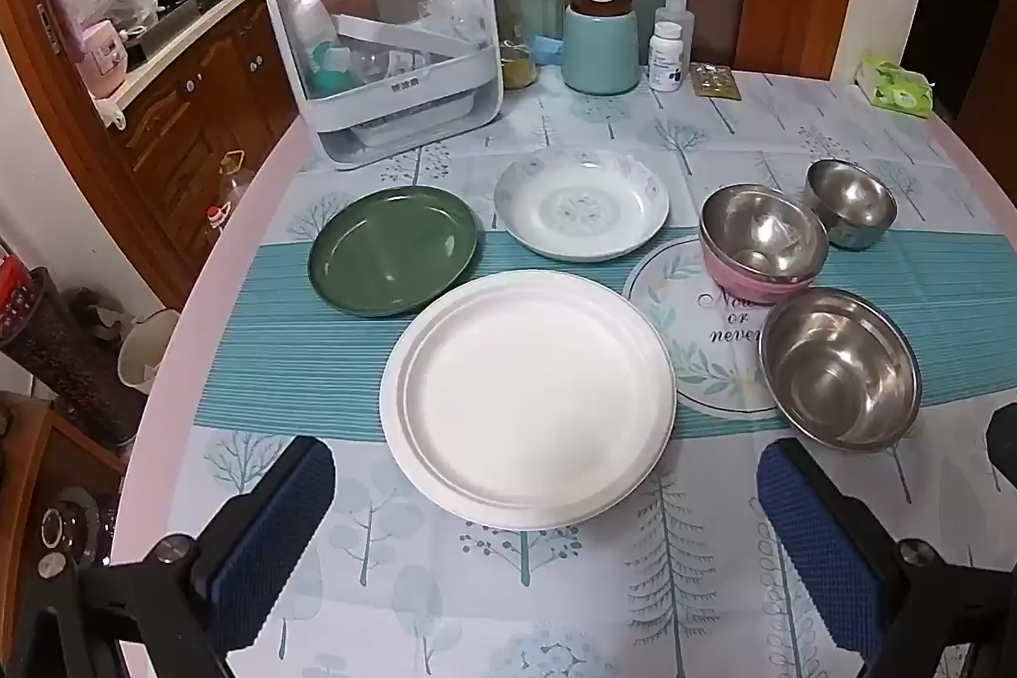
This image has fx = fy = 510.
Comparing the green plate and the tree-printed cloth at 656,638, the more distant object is the green plate.
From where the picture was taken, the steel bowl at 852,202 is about 474 millimeters away.
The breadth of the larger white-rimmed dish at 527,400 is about 223 millimeters.
